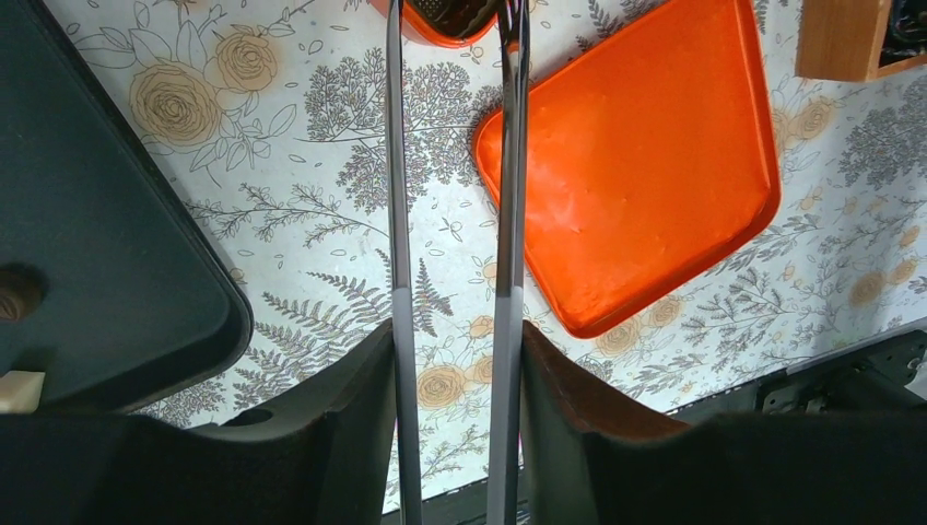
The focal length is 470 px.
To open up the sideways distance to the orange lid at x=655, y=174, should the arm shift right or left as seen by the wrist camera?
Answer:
Left
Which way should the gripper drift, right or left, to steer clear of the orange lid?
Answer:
Left
